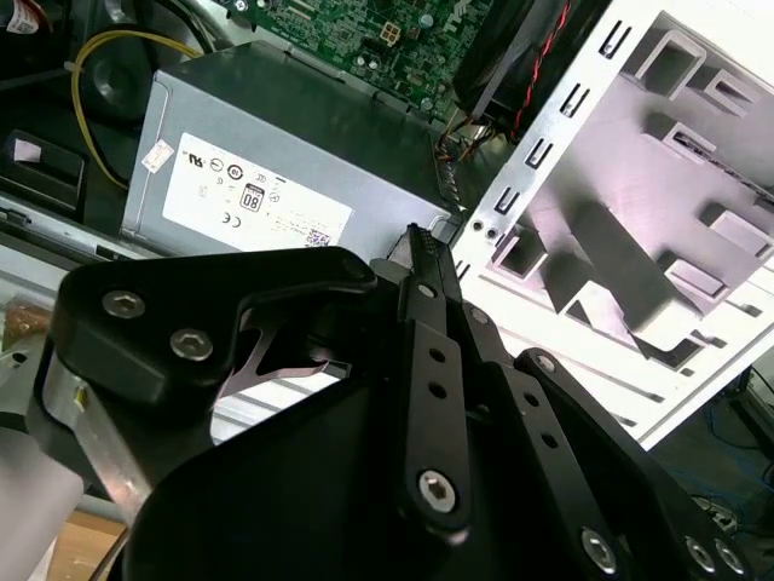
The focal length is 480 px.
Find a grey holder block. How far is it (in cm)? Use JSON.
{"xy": [668, 59], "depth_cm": 29.2}
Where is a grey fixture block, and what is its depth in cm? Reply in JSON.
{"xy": [659, 315], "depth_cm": 25.0}
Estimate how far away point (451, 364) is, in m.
0.097
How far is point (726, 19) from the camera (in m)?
0.301
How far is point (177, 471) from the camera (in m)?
0.061
